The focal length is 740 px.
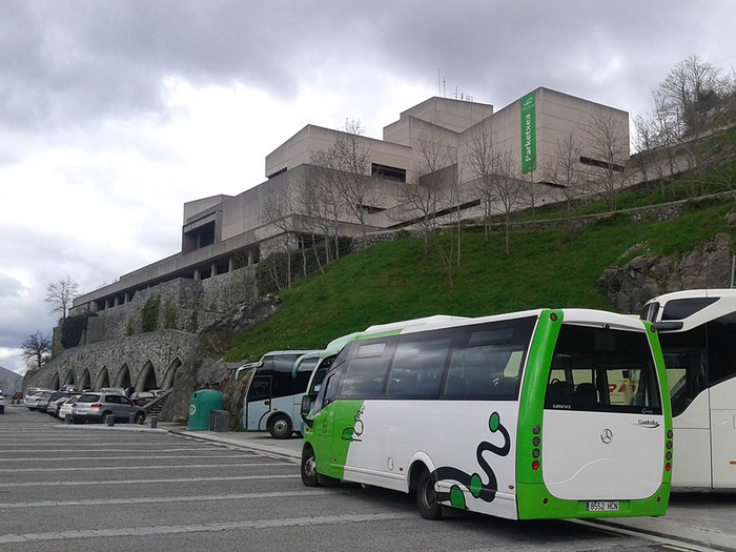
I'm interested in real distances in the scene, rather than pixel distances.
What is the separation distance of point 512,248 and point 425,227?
581 cm

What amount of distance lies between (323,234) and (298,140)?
616 inches

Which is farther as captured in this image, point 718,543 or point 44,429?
point 44,429

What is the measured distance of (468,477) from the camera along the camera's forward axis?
29.5 feet

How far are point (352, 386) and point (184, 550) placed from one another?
5.19 meters

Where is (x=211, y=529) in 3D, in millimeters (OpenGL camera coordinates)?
(-1822, -2957, -8625)

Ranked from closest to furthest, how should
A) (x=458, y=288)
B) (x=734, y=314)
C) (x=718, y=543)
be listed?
(x=718, y=543), (x=734, y=314), (x=458, y=288)

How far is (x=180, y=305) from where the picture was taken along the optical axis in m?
67.9

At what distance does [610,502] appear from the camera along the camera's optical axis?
849 centimetres

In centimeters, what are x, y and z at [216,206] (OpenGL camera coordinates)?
(-1627, 743, -7912)

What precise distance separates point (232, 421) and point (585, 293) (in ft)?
55.3

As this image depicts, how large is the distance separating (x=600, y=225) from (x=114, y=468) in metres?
32.5

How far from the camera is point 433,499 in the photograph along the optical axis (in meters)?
9.78

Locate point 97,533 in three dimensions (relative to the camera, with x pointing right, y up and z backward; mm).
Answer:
(-3014, -2867, -8227)

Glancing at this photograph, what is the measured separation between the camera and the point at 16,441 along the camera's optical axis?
23.1 metres

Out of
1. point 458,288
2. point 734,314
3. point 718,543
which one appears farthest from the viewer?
point 458,288

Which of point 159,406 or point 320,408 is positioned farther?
point 159,406

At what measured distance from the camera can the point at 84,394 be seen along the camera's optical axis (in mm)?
37500

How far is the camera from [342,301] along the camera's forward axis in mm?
42125

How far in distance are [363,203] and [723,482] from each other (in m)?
52.0

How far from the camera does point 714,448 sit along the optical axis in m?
11.4

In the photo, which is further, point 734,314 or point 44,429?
point 44,429

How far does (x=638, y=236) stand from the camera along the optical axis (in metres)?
36.9
